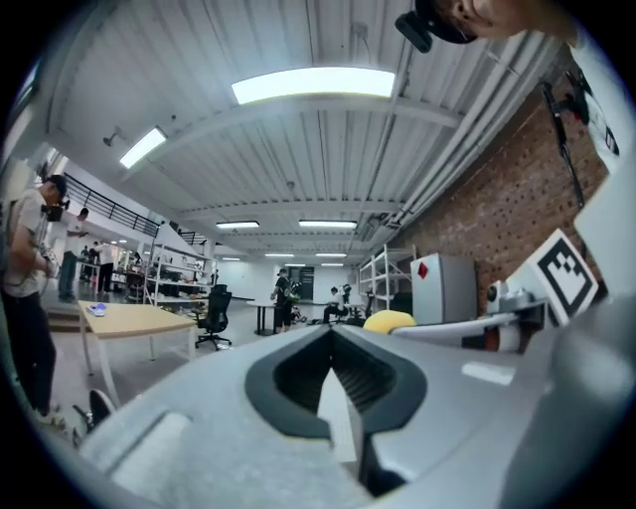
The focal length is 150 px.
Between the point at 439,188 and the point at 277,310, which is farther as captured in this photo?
the point at 277,310

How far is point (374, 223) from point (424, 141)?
1936 mm

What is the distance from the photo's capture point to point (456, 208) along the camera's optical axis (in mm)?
1443

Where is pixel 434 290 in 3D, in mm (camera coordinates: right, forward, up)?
(1021, 1169, -349)

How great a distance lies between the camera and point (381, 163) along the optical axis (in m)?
1.755

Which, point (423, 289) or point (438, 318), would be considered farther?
point (423, 289)

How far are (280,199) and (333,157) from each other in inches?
53.09

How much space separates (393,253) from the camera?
8.136 feet

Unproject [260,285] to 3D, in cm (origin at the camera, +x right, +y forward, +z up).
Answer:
(-199.6, 450.0, -105.1)

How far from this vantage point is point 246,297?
441.2cm

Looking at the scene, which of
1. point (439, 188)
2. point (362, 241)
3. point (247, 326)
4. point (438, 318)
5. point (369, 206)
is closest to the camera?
point (438, 318)

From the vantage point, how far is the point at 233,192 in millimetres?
2386

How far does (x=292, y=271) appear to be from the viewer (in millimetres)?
4867

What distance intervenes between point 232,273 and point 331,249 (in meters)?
3.393

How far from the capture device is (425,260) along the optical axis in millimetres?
1333

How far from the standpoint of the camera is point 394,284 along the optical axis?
130.47 inches

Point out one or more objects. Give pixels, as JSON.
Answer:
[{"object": "soap", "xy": [389, 321]}]

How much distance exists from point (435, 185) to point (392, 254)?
1.390m
